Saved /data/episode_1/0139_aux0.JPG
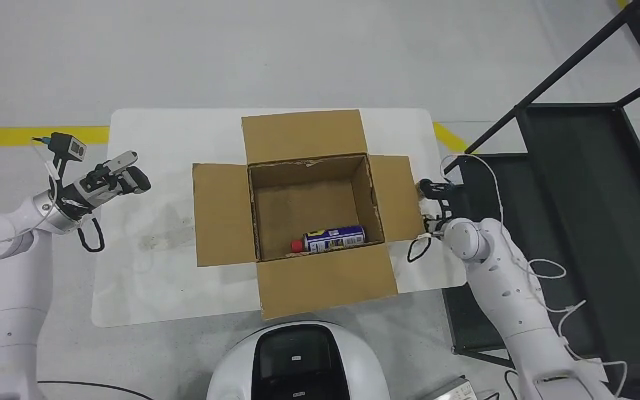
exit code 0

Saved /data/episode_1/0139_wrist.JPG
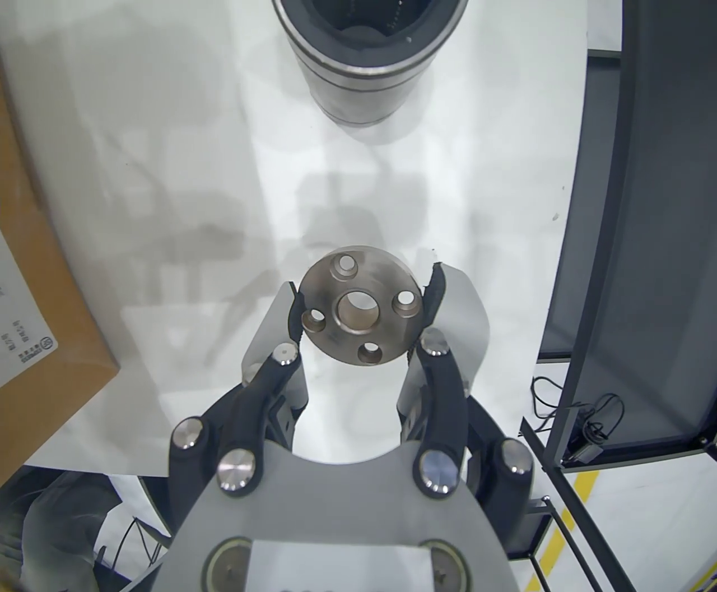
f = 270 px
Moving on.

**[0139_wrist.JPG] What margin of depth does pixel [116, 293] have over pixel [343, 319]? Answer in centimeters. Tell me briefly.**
I'd say 4.3 centimeters.

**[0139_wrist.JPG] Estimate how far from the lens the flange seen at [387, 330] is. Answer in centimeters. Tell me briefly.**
Close to 11.7 centimeters.

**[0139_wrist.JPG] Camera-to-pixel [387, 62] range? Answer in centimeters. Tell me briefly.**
Its depth is about 6.5 centimeters.

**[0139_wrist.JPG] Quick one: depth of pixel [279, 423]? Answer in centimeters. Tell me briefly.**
About 8.1 centimeters.

